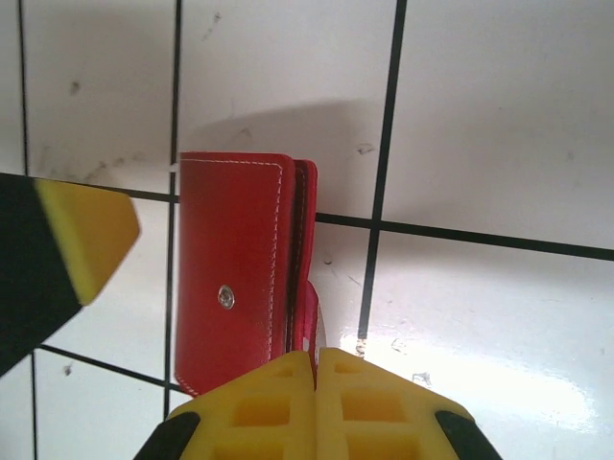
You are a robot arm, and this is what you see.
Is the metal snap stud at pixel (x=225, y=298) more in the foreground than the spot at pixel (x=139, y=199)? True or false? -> True.
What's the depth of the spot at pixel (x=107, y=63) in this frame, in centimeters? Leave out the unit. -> 18.7
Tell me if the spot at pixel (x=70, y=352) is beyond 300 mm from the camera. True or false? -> False.
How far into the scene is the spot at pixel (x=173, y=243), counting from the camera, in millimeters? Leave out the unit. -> 189
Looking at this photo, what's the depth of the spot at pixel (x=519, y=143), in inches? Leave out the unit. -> 5.3
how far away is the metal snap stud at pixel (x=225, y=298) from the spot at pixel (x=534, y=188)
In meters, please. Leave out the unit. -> 0.119
